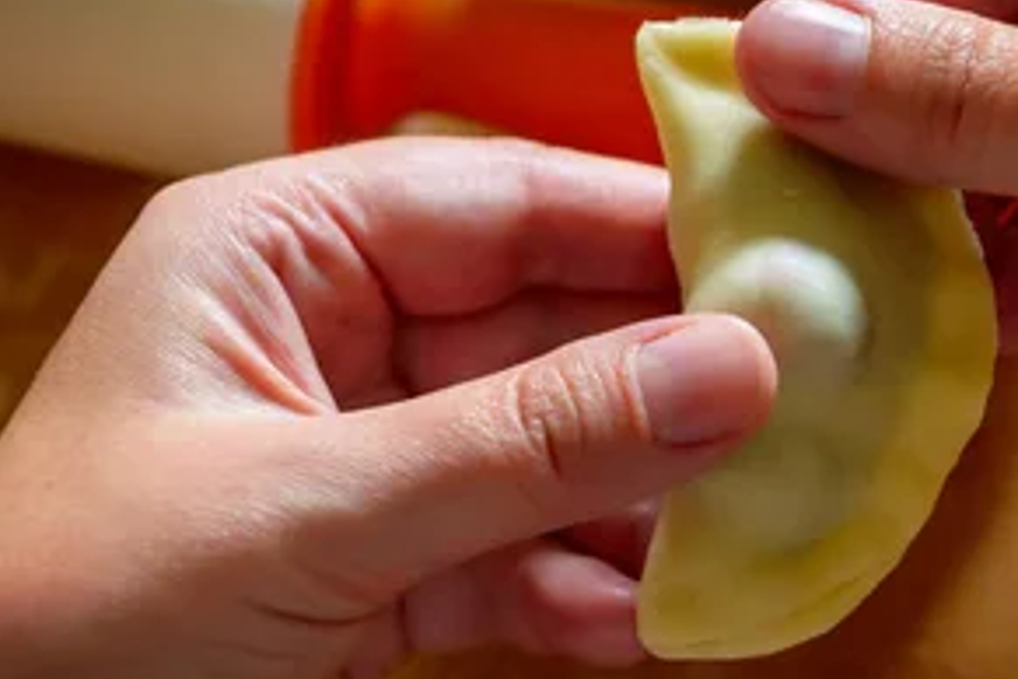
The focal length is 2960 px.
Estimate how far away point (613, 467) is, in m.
0.394
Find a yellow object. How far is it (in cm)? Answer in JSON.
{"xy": [834, 351], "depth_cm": 41.6}
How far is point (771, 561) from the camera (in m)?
0.422
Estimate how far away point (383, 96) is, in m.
0.496
